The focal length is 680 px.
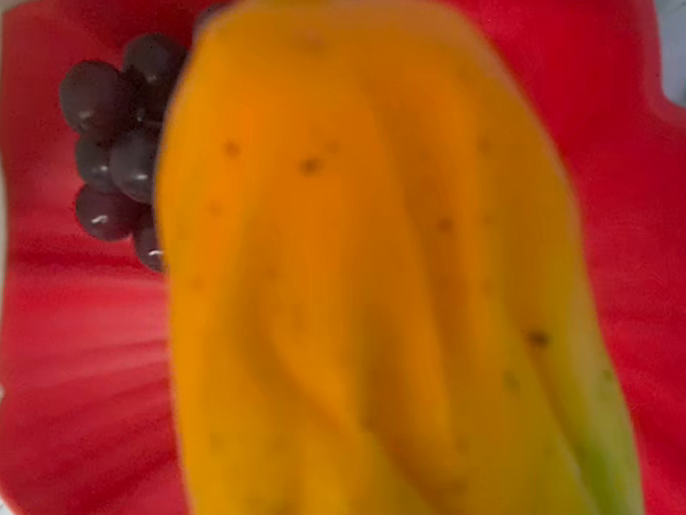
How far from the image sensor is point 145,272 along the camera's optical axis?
25.1 centimetres

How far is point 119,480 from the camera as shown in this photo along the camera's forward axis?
250mm

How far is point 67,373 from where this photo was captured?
0.25m

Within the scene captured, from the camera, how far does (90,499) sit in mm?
246

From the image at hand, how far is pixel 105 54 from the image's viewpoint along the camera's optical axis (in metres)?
0.21

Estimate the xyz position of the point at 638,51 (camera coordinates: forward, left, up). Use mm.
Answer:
(128, -58, 38)

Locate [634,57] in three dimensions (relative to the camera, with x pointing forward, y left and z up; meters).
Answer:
(0.129, -0.058, 0.037)

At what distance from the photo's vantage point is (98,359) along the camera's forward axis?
0.835ft

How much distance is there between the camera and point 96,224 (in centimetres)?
21.3

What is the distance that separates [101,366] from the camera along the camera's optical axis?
10.04 inches

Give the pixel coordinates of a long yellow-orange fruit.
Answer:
[400, 352]
